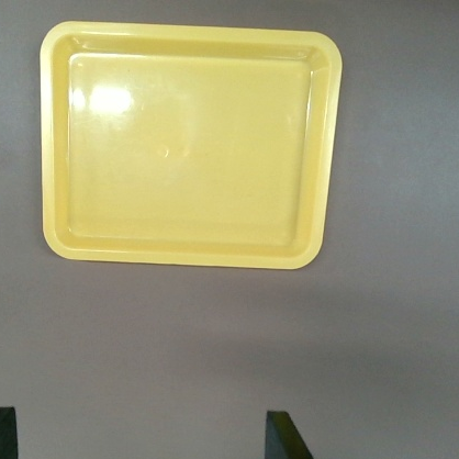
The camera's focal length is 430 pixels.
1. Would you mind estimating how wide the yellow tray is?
33.5 cm.
